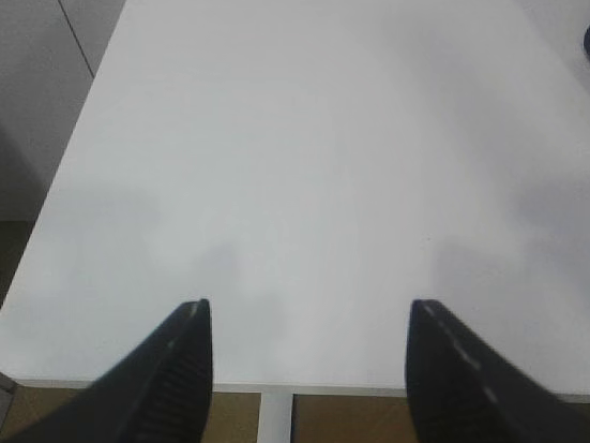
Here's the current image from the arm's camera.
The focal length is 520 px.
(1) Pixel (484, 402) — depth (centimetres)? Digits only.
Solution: 7.7
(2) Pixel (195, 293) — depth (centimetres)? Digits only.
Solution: 28.0
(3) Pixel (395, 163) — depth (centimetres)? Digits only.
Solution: 33.5
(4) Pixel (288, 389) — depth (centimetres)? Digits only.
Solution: 25.6
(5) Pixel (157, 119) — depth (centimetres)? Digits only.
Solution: 36.1
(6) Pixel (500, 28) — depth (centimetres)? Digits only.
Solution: 42.5
